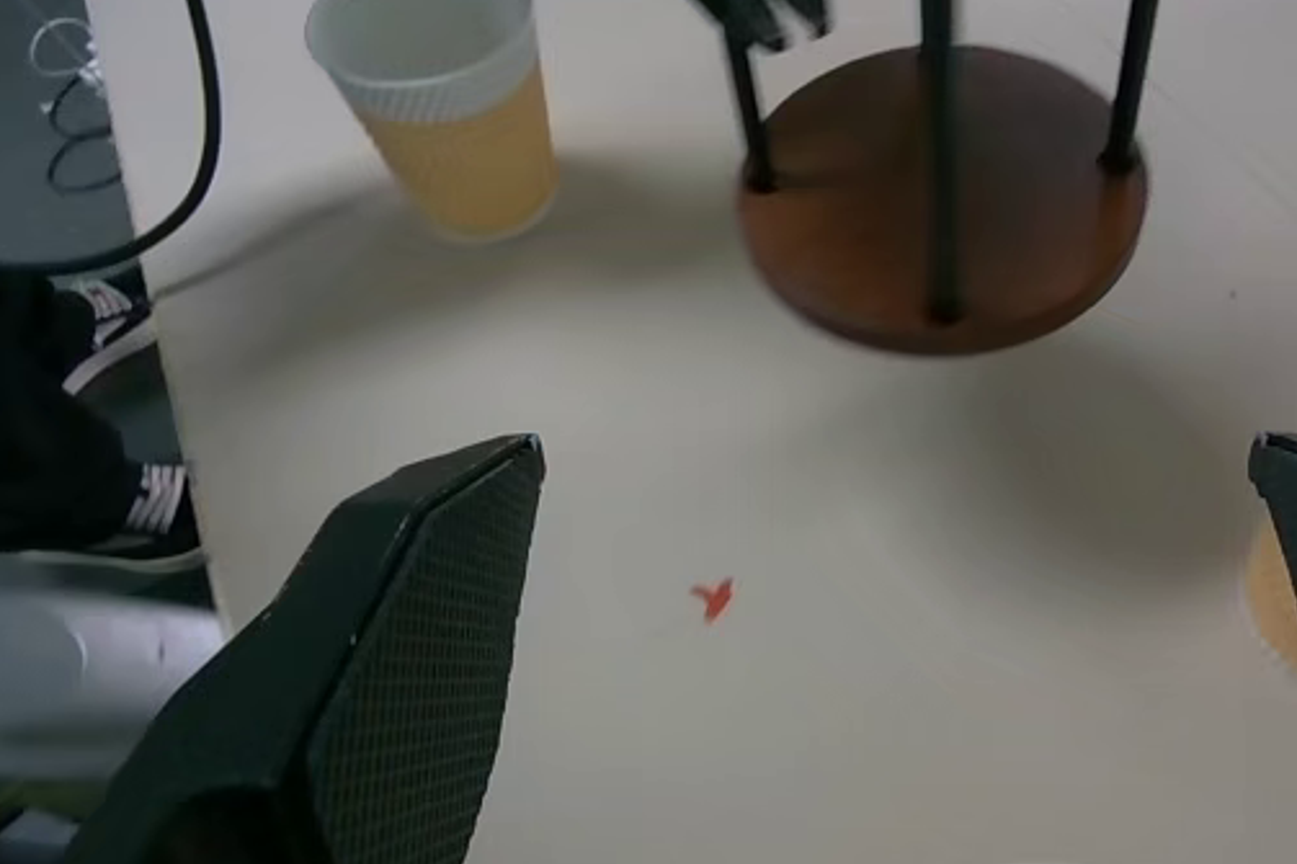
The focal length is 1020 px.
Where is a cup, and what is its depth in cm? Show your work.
Pixel: (426, 37)
Endpoints: (376, 143), (535, 34)
Apparent span = √((535 - 376)² + (143 - 34)²) = 193 px
True span ≈ 6.6 cm
Distance from the camera = focal length × true span / apparent span = 1020 × 6.6 / 193 = 34.9 cm
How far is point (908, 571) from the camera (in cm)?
30.8
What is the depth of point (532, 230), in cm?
38.9
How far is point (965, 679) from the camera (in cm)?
29.0
